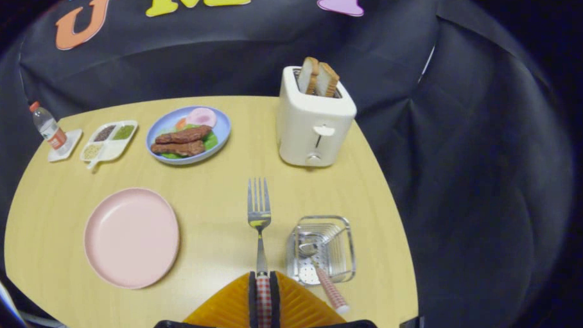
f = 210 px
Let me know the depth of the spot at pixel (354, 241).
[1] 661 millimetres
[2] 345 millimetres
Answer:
2
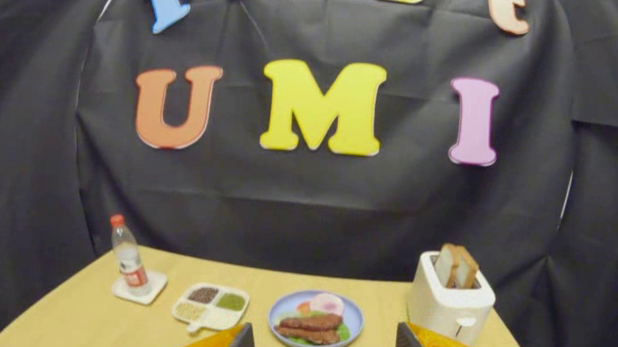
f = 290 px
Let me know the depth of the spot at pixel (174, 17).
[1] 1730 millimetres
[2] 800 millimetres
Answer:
2
